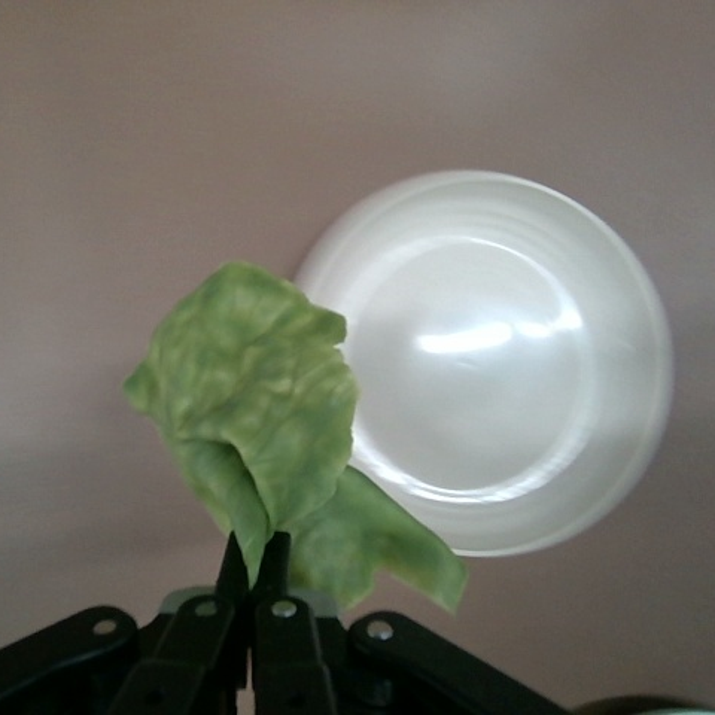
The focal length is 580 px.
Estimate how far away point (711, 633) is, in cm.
31.5
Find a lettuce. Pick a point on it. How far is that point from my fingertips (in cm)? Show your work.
Where the fingertips would meet: pixel (258, 582), depth ≈ 16.4 cm
Lettuce: pixel (246, 386), depth ≈ 14.3 cm
Forward = object depth − fingertip depth = 14.3 − 16.4 = -2.1 cm
Right of the fingertips ≈ -0.2 cm
Down from the fingertips ≈ -5.7 cm
Total distance = √(forward² + right² + down²) = √((-2.1)² + (-0.2)² + (-5.7)²) = 6.1 cm
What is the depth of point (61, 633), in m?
0.11
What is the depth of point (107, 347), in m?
0.31
